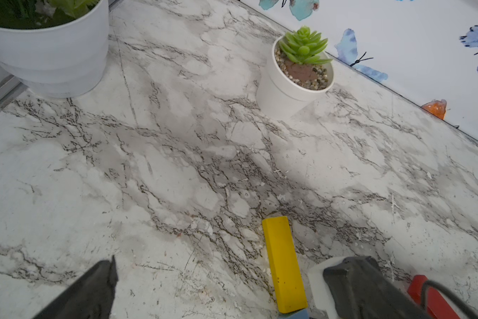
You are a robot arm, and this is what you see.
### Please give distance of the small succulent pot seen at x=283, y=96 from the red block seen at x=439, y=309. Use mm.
315

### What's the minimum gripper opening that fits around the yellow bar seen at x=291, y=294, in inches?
1.3

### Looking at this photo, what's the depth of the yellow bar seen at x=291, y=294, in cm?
25.7

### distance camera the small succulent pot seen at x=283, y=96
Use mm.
316

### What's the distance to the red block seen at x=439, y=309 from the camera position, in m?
0.295

